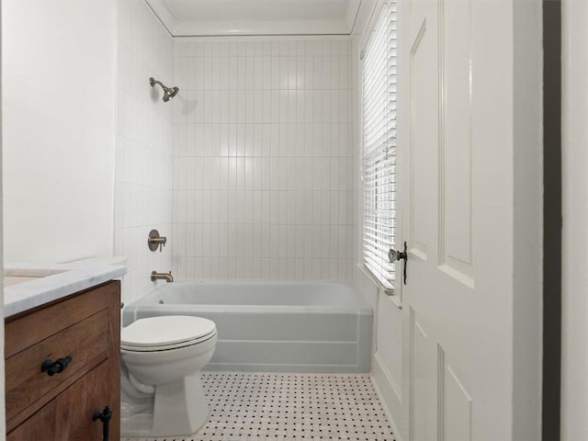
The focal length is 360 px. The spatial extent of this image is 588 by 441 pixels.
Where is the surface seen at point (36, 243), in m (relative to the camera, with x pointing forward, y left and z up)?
(1.48, 1.06, -0.10)

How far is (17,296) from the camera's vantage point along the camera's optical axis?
0.69 metres

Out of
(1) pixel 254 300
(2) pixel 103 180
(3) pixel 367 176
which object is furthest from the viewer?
(1) pixel 254 300

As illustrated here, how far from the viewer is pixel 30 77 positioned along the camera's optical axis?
1433 millimetres

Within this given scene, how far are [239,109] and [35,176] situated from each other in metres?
1.75

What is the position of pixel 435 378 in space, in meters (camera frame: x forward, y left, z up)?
(0.83, -0.33, -0.37)

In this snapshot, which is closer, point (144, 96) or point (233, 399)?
point (233, 399)

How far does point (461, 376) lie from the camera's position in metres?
0.68

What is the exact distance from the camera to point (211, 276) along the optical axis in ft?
9.75

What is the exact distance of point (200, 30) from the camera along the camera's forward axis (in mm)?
2867

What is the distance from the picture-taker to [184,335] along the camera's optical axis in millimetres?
1600

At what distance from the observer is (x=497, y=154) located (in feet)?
1.73

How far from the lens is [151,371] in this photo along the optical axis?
5.11 ft

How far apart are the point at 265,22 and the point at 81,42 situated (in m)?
1.52

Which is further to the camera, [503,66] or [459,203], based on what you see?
[459,203]

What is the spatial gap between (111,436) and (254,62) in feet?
8.83

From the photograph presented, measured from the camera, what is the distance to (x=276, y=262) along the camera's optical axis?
296 cm

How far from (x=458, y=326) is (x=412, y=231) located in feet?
1.42

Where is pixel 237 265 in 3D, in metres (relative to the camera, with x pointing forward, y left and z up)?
(2.96, 0.47, -0.38)

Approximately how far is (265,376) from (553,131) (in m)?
2.06

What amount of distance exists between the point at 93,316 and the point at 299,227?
2111 mm

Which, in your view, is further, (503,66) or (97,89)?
(97,89)

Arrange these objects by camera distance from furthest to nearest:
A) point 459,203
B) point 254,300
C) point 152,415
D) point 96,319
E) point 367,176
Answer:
point 254,300, point 367,176, point 152,415, point 96,319, point 459,203
